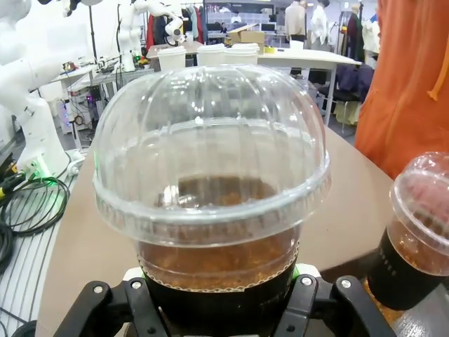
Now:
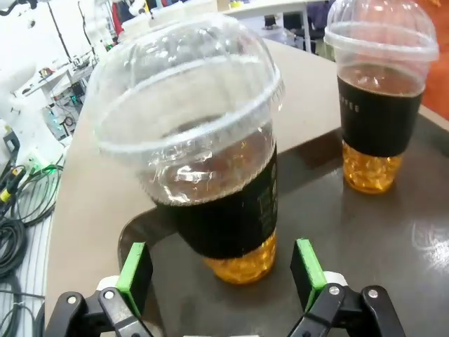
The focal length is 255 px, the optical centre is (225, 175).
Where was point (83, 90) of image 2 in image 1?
[101, 96]
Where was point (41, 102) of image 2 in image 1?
[56, 92]
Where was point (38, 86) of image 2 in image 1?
[59, 79]
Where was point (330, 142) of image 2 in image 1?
[350, 268]
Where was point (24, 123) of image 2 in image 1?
[35, 126]
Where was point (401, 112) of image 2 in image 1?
[430, 284]
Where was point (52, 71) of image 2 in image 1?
[76, 68]
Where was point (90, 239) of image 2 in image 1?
hidden
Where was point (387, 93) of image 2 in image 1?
[426, 271]
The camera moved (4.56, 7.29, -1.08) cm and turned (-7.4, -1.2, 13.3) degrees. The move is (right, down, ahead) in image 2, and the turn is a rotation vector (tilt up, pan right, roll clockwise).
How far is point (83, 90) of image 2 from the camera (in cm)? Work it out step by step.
Same point in image 1: (101, 96)
Lens distortion: too large to triangulate
Estimated depth ≈ 203.6 cm
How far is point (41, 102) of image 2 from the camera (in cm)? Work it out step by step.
Same point in image 1: (56, 92)
Lens distortion: too large to triangulate
Estimated depth ≈ 266.6 cm
